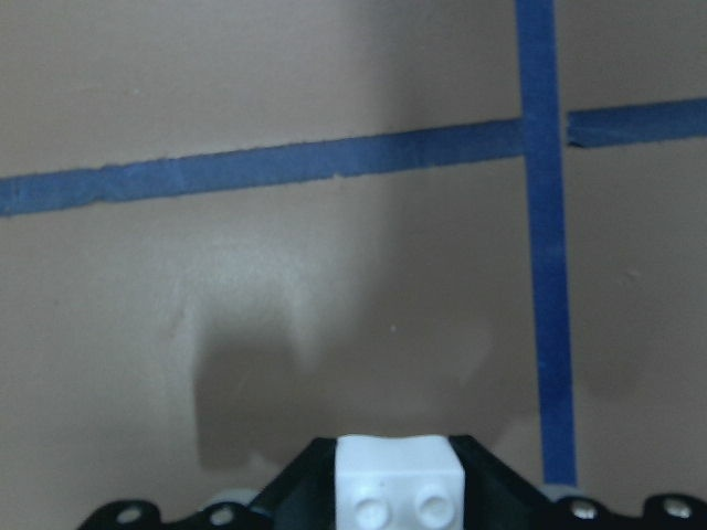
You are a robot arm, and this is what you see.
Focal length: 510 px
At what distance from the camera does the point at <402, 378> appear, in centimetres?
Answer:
I'd say 16.6 cm.
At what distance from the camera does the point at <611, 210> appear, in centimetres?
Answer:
I'd say 15.5 cm.
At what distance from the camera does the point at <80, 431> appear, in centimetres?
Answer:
I'd say 16.6 cm.
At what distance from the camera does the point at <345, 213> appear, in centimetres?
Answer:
I'd say 15.7 cm.
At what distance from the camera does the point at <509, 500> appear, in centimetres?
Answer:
I'd say 11.2 cm.
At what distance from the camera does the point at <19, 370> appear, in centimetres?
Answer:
I'd say 16.3 cm.
